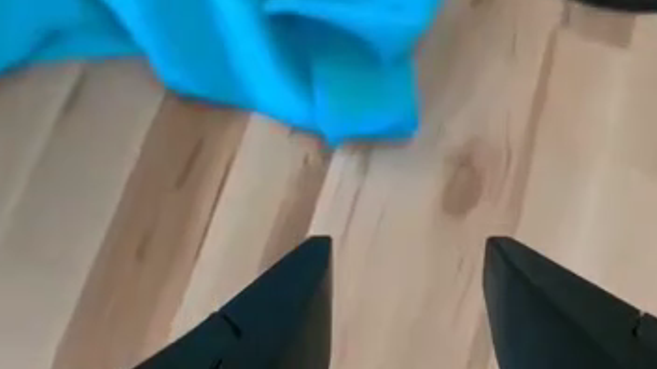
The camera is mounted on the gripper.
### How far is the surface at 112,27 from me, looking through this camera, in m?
0.295 m, roughly.

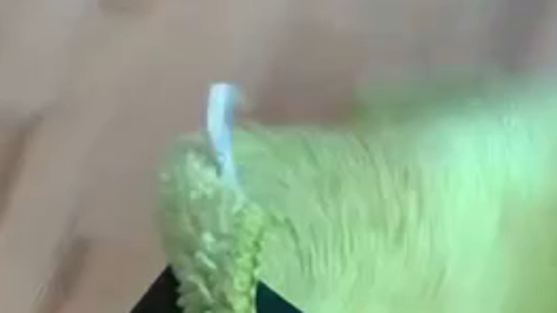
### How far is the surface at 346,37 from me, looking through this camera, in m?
0.379 m, roughly.

